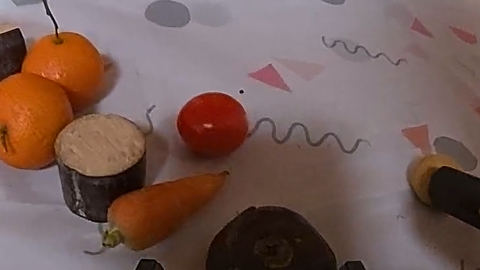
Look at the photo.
> Which way does the carrot travel if it's shoved outward, away from the photo's middle, left or right? Answer in JSON.
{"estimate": "left"}
> For the slowest grab of the carrot, should the gripper parked at the right or left edge of the picture be used? Answer in JSON.
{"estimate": "right"}
